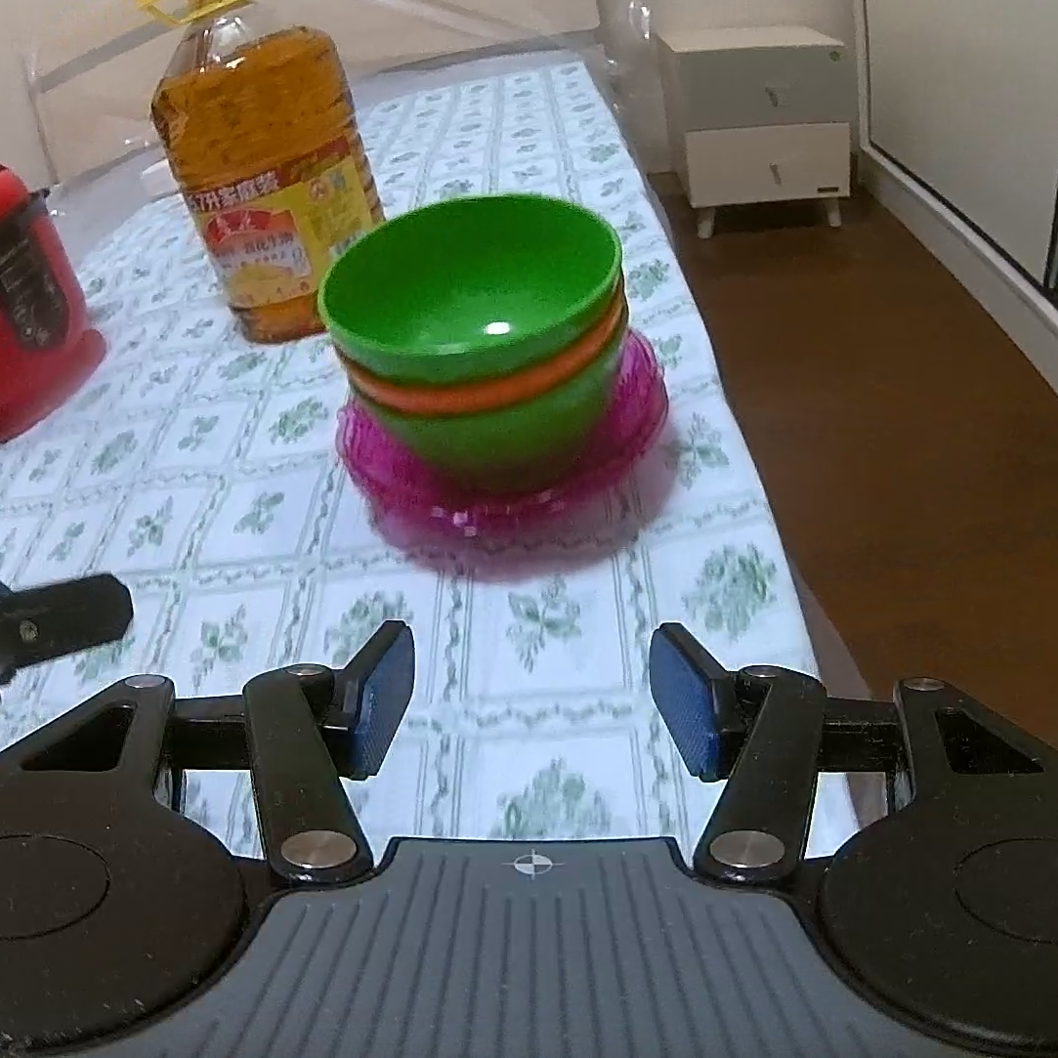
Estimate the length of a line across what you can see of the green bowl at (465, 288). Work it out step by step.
Real size ~ 14.7 cm
Edges: (322, 315), (621, 261)
Apparent size = sqrt((621 - 322)**2 + (315 - 261)**2) = 304 px
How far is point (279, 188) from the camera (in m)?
0.54
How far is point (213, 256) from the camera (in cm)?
58.9
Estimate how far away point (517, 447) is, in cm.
34.5
